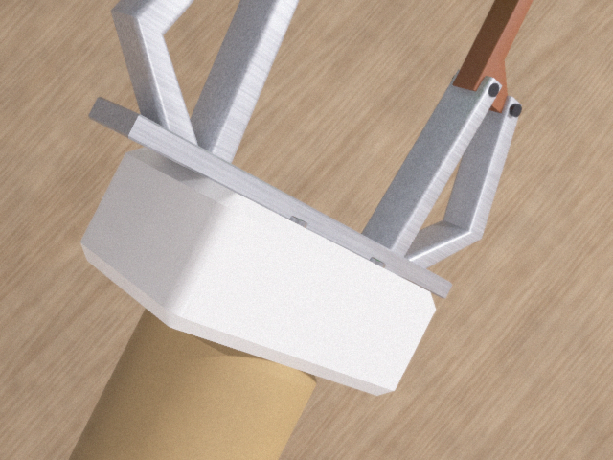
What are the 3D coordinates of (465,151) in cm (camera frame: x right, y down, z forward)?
(5.4, -2.7, 28.4)

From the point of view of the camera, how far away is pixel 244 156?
1.18 metres

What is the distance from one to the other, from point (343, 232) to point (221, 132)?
0.05 metres

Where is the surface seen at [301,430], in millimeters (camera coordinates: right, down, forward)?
(-7, 275, 1142)

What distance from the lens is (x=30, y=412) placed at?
3.751 feet

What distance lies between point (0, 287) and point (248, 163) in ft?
1.27

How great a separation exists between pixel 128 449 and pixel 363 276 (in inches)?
3.00

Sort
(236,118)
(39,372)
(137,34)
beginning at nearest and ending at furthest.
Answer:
(137,34), (236,118), (39,372)

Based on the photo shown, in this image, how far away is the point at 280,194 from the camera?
21.9cm

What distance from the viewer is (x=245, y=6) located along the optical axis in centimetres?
21.1

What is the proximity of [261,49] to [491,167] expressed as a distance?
0.10 meters

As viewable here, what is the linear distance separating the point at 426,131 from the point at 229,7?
0.98 meters

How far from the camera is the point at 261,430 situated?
21.9 cm

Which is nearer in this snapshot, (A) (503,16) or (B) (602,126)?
(A) (503,16)

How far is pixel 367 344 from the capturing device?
233 mm

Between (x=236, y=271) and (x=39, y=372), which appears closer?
(x=236, y=271)

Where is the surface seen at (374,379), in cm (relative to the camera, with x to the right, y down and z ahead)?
(1.9, 4.3, 24.0)

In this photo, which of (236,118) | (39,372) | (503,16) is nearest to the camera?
(236,118)

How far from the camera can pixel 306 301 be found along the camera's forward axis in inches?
8.41

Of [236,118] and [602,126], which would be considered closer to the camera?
[236,118]

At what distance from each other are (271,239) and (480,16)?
107.1 cm

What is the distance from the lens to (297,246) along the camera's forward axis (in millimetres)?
206

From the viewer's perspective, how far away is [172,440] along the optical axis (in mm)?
213
